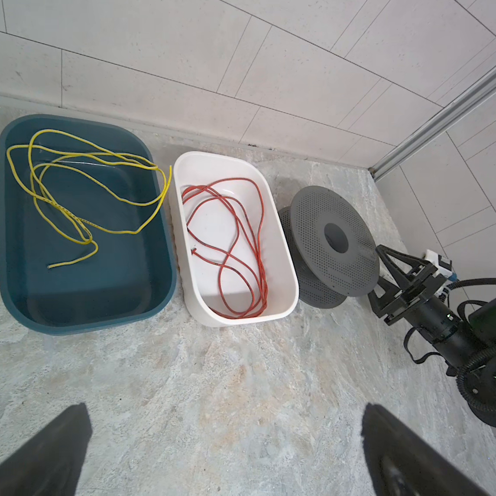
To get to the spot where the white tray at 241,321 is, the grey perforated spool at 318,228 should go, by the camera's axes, 134 mm to the left, 117 mm down and 123 mm back.
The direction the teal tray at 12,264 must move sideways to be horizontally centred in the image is right.
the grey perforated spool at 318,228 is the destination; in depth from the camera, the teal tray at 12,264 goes farther
